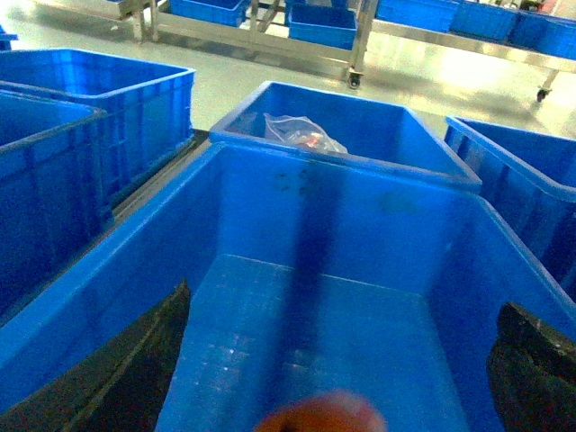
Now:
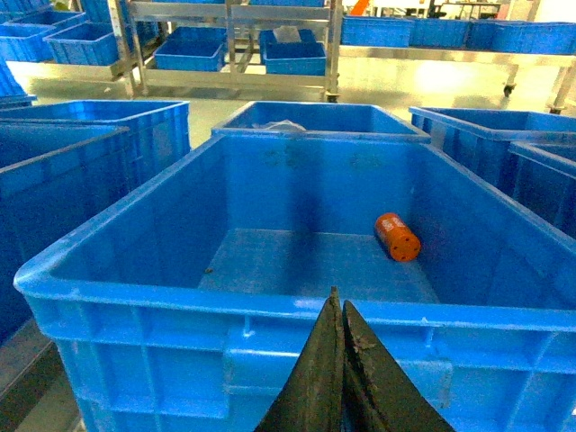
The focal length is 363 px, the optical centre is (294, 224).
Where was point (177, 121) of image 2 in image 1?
[177, 94]
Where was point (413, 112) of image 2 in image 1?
[450, 123]
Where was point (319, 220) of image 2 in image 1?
[328, 261]
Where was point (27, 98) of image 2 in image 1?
[4, 36]
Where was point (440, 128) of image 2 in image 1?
[481, 154]
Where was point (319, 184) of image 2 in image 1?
[334, 220]
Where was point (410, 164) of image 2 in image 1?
[453, 215]
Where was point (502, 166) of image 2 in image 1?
[558, 231]
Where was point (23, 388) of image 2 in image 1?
out of view
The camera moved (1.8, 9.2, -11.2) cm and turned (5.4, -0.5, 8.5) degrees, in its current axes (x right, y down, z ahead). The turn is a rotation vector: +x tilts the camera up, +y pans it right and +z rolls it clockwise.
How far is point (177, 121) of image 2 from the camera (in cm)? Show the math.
Same point in image 1: (177, 94)
Lens distortion: small
Corrected for the turn = (177, 94) rotated by (-5.4, 0.5, -8.5) degrees = (169, 149)
Shift in y = 149 − 121 = 28 px
Pixels from centre = 149 − 224 = -75 px
Depth = (focal length × move down − pixels from centre × move ahead) ÷ shift = (363 × 9.2 − (-75) × (-11.2)) ÷ 28 = (3339.6 − 840) ÷ 28 = 2499.6 ÷ 28 = 89.3 cm
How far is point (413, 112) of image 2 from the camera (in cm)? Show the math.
Same point in image 1: (450, 123)
Lens distortion: small
Corrected for the turn = (450, 123) rotated by (-5.4, 0.5, -8.5) degrees = (436, 137)
Shift in y = 137 − 112 = 25 px
Pixels from centre = 137 − 224 = -87 px
Depth = (focal length × move down − pixels from centre × move ahead) ÷ shift = (363 × 9.2 − (-87) × (-11.2)) ÷ 25 = (3339.6 − 974.4) ÷ 25 = 2365.2 ÷ 25 = 94.6 cm
